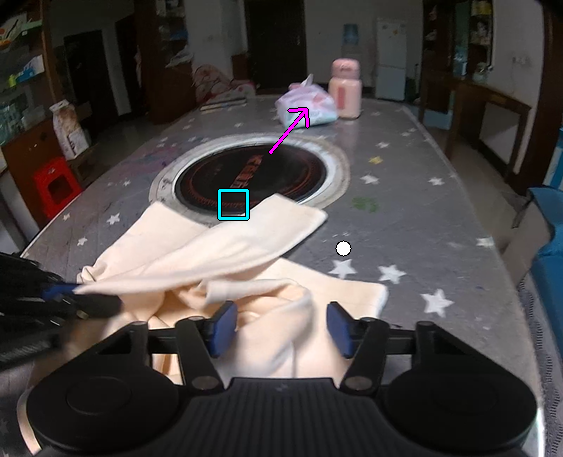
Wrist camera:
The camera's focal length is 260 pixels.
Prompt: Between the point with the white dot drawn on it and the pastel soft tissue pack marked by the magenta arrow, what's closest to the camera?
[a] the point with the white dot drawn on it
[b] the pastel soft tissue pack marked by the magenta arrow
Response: a

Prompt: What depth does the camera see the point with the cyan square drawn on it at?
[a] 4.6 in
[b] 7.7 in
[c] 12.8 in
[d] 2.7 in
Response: c

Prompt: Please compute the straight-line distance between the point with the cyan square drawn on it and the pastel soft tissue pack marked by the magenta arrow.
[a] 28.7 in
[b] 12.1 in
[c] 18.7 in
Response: b

